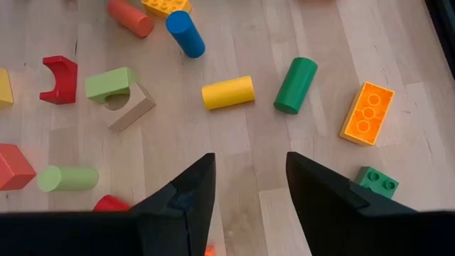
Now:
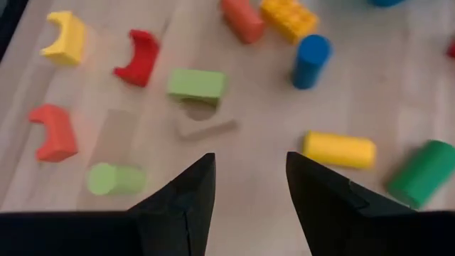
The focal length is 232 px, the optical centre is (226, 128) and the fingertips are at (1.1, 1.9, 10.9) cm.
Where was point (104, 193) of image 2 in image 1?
[53, 189]
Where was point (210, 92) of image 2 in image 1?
[120, 84]
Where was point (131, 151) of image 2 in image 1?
[78, 156]
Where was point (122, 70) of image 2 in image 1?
[47, 94]
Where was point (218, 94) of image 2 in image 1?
[127, 83]
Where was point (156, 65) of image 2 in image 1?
[78, 81]
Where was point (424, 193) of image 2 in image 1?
[295, 99]
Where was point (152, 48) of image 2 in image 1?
[69, 68]
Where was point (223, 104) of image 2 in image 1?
[132, 90]
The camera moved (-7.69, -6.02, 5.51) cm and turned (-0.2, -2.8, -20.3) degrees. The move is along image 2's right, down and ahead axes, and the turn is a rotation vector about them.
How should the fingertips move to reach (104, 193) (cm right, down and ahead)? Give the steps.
In image 1: (53, 189)
Lens distortion: small
With the camera's turn undone = (53, 189) rotated by (0.2, 2.8, 20.3) degrees = (60, 126)
Shift in y = 126 − 193 = -67 px
Pixels from centre = 126 − 128 = -2 px
Depth = (focal length × move down − pixels from centre × move ahead) ÷ shift = (232 × (-6.02) − (-2) × 5.51) ÷ (-67) = (-1396.64 − (-11.02)) ÷ (-67) = -1385.62 ÷ (-67) = 20.7 cm
Right of the camera ≈ -11.0 cm
Down from the camera ≈ 5.9 cm
From the fingertips = (right, down, depth) − fingertips = (-11.0, 5.9, 20.7) − (1.1, 1.9, 10.9) = (-12.1, 4.0, 9.8) cm
Between the fingers? no
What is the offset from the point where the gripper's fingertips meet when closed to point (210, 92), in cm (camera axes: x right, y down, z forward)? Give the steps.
In image 1: (120, 84)
Lens distortion: small
With the camera's turn undone = (120, 84) rotated by (0.2, 2.8, 20.3) degrees = (154, 53)
Shift in x = 154 − 210 = -56 px
Pixels from centre = 154 − 226 = -72 px
Depth = (focal length × move right − pixels from centre × move ahead) ÷ shift = (232 × (-7.69) − (-72) × 5.51) ÷ (-56) = (-1784.08 − (-396.72)) ÷ (-56) = -1387.36 ÷ (-56) = 24.8 cm
Right of the camera = (x − centre x) × depth ÷ focal length = (210 − 226) × 24.8 ÷ 232 = -1.7 cm
Down from the camera = (y − centre y) × depth ÷ focal length = (92 − 128) × 24.8 ÷ 232 = -3.8 cm
From the fingertips = (right, down, depth) − fingertips = (-1.7, -3.8, 24.8) − (1.1, 1.9, 10.9) = (-2.8, -5.7, 13.9) cm
Between the fingers? no
